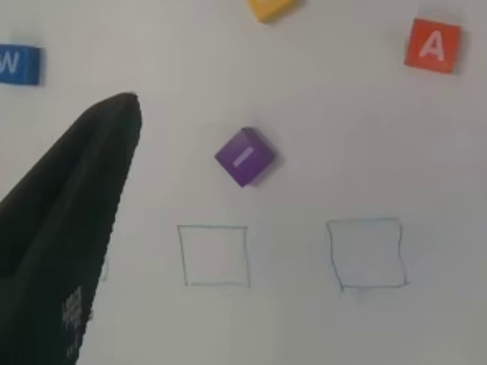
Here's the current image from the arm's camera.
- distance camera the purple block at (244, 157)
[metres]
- around 0.364 metres
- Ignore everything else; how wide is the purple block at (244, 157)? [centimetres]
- around 3.2 centimetres
